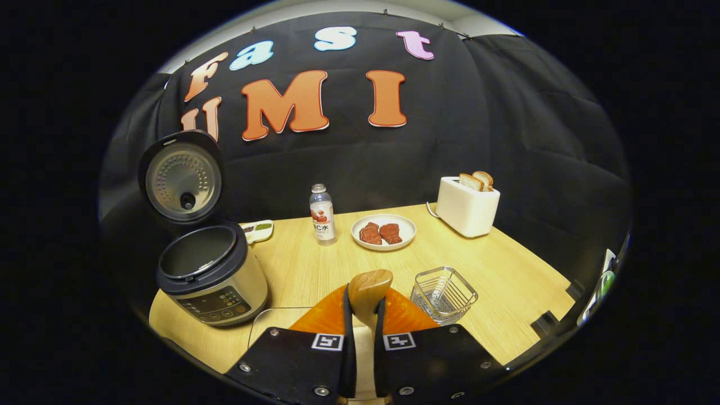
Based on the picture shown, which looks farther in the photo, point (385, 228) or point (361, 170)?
point (361, 170)

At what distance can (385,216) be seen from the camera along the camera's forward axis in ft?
2.09

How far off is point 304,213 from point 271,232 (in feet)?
0.59

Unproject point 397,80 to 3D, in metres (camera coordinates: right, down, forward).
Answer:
(0.148, -0.577, 0.559)

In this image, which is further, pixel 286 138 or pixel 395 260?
pixel 286 138

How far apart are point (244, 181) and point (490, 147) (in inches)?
47.16

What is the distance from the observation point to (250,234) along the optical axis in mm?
590

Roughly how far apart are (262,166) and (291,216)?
27.4cm

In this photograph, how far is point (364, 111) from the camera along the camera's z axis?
1.995ft

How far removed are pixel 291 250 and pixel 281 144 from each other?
44.6 cm

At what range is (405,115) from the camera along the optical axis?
24.86 inches

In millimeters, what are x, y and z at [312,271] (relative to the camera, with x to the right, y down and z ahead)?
(-119, 183, 408)

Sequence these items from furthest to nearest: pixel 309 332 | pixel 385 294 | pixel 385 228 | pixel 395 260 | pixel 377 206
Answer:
pixel 377 206 > pixel 385 228 > pixel 395 260 > pixel 385 294 > pixel 309 332

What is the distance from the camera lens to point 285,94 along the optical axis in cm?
52.7

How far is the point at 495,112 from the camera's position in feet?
1.98

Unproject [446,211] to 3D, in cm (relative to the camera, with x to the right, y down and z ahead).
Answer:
(29.0, 2.2, 57.0)

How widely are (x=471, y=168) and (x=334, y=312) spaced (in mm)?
931

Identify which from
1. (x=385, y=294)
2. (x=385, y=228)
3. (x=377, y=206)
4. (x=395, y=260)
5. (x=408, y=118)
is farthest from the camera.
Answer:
(x=377, y=206)

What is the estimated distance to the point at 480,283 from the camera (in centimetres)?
30.0

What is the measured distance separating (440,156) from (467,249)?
0.49 meters

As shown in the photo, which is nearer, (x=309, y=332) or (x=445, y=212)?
(x=309, y=332)

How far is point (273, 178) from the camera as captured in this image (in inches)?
26.42

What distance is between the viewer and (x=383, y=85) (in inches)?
22.20
